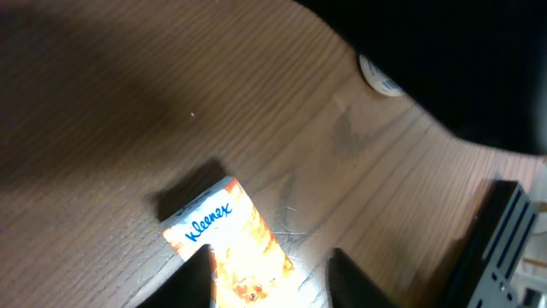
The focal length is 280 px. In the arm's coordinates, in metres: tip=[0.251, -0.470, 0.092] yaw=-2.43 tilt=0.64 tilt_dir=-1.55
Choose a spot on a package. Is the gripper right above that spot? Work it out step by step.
Package: at (219, 222)
Spot straight below the gripper: (219, 214)
Error right in the picture ≈ 0.000 m
Error up in the picture ≈ -0.004 m
Picture right, in the arm's axes = (cos(yaw), sin(yaw)) = (cos(-2.43), sin(-2.43)) = (-0.757, -0.653)
Picture up, in the arm's axes = (-sin(yaw), cos(yaw)) = (0.653, -0.757)
Move = error right × picture right + error up × picture up = 0.000 × (-0.757, -0.653) + (-0.004) × (0.653, -0.757) = (-0.003, 0.003) m
Goal = tip + move = (0.251, -0.470) + (-0.003, 0.003) = (0.248, -0.467) m
Distance to move = √((-0.003)² + 0.003²) = 0.004 m
Lined up (within 0.02 m)? 0.004 < 0.02, so yes
